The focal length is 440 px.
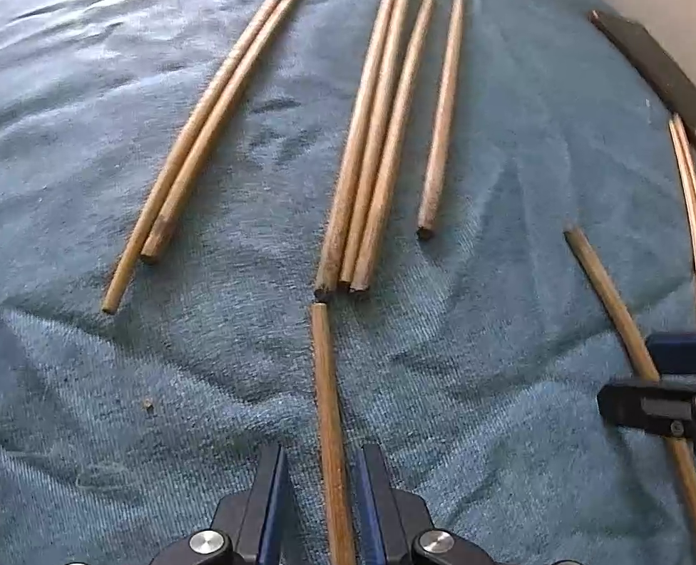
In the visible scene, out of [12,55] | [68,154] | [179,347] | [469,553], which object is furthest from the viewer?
[12,55]

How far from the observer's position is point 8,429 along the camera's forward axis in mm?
106

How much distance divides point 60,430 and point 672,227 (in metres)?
0.30

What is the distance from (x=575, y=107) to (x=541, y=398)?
0.592 ft

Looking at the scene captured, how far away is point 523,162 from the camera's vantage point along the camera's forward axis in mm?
189

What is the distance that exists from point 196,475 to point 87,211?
0.347ft

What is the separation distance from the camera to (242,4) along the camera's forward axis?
8.51 inches

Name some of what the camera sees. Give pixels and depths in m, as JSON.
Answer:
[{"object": "blue towel", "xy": [41, 168], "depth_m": 0.151}, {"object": "single chopstick", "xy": [442, 110], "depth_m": 0.191}]

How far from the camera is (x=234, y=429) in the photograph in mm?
120

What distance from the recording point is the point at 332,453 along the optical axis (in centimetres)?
12.1

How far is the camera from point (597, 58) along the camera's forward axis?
262mm

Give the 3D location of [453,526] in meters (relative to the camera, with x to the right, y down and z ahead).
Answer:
(0.034, 0.074, 0.116)

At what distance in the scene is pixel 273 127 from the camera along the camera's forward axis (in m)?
0.17

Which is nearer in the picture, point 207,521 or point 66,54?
point 207,521

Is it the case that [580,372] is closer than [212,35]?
Yes

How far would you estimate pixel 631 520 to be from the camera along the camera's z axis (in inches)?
4.86

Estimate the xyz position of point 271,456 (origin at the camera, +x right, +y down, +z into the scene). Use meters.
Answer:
(-0.020, 0.045, 0.106)

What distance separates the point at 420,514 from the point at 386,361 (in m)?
0.06
